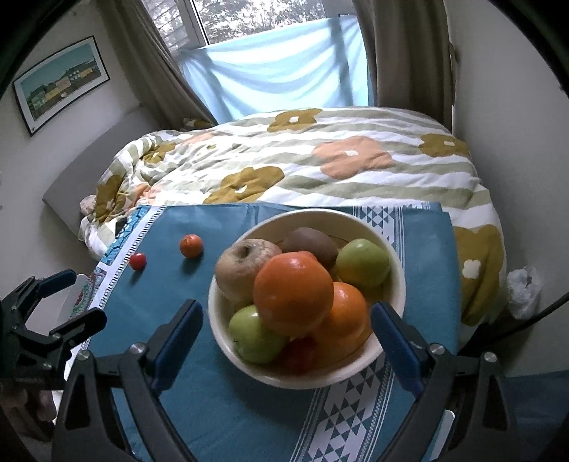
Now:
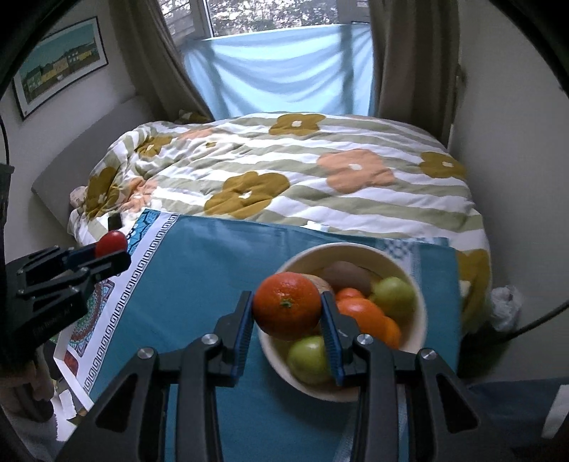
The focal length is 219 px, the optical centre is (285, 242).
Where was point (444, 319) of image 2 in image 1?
[437, 293]
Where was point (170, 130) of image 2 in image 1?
[174, 138]
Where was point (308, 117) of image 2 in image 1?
[305, 112]
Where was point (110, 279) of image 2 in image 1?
[103, 268]
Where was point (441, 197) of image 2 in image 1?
[443, 174]
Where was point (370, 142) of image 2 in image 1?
[367, 129]
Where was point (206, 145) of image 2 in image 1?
[207, 147]
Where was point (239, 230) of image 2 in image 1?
[214, 212]
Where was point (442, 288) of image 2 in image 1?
[433, 256]
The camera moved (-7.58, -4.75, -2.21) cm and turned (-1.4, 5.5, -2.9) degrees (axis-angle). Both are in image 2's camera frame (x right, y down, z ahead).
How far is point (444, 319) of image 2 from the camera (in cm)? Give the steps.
In image 1: (437, 293)
Lens distortion: too large to triangulate
Depth ≈ 22.2 cm
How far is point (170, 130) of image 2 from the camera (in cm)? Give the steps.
In image 1: (174, 138)
Lens distortion: too large to triangulate
Depth ≈ 116.7 cm
